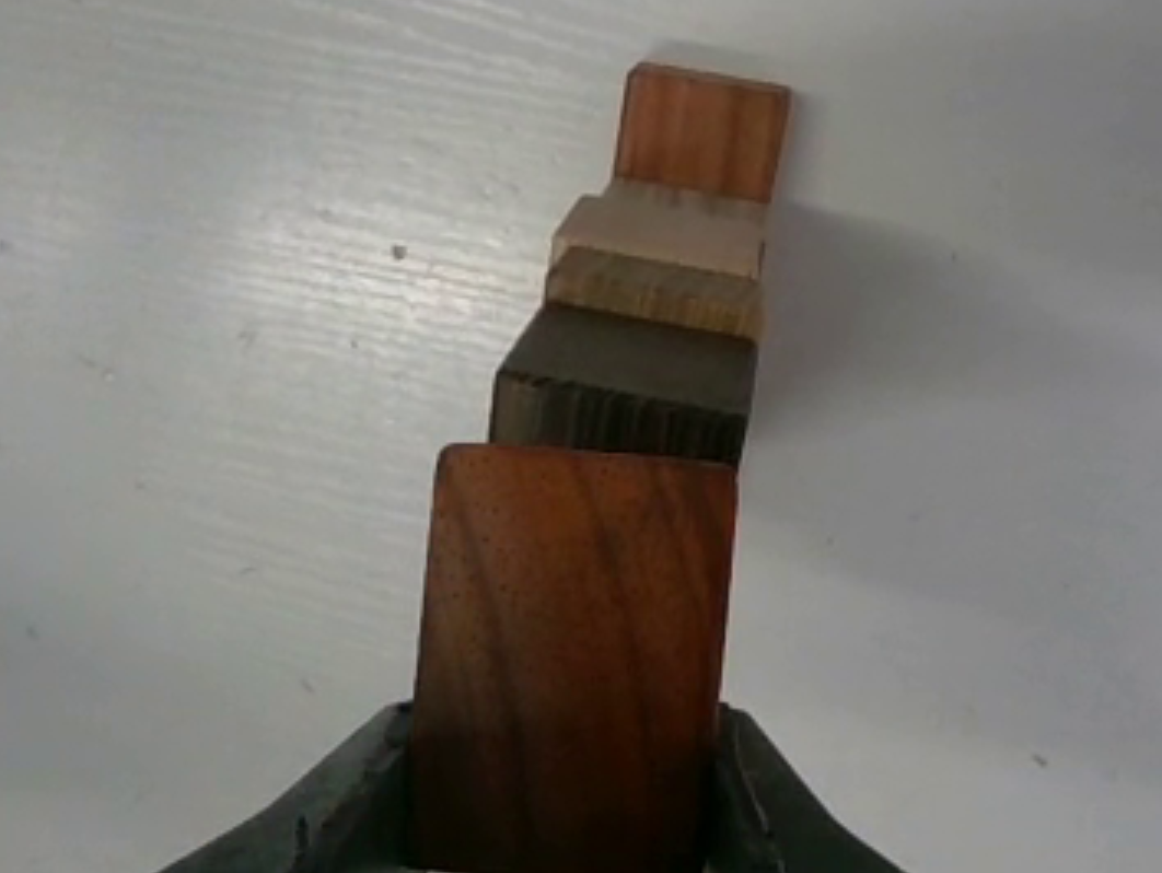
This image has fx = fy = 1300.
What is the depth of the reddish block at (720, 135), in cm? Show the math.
Actual size: about 2.9 cm
Edges: (623, 118), (781, 146)
Size in pixels = sqrt((781 - 623)^2 + (146 - 118)^2) = 160 px
Distance from the camera = focal length * actual size / size in pixels = 1300 * 2.9 / 160 = 23.6 cm
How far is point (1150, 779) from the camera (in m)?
0.299
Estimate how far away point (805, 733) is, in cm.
30.6
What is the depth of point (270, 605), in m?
0.310
